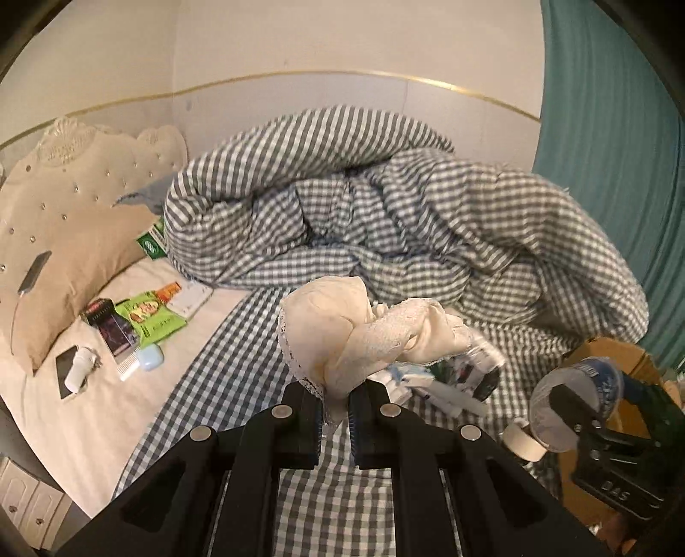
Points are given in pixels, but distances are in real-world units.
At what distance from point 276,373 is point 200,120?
1.539m

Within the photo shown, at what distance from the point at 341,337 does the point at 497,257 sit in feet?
1.589

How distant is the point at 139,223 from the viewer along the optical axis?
64.0 centimetres

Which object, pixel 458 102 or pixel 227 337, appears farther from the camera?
pixel 458 102

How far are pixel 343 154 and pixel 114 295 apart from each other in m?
0.649

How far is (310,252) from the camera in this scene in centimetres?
54.3

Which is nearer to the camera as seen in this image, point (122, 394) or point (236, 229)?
point (122, 394)

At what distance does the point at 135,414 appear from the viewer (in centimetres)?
29.9

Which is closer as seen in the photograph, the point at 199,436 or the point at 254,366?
the point at 199,436

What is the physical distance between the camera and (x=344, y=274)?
1.775ft

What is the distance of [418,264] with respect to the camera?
525mm

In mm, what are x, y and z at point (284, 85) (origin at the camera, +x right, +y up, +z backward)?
(-240, 1046, -1010)

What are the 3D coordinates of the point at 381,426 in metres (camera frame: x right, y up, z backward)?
(0.015, -0.042, -0.075)

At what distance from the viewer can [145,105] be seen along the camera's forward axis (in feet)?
2.947

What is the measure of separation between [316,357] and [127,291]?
0.682 metres

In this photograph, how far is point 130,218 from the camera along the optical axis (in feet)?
2.088

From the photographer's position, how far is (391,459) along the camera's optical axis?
0.065 meters
